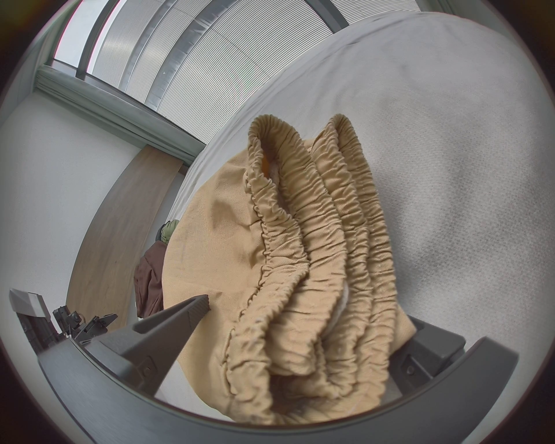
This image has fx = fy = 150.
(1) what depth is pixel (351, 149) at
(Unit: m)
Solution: 0.072m.
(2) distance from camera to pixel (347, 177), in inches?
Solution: 2.7in.
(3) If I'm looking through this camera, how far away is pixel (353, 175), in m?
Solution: 0.072m.
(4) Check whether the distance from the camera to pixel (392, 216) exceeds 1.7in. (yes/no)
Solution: Yes.
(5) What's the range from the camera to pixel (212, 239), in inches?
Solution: 5.0in.
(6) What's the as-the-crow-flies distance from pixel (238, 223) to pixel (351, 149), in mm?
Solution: 93mm.
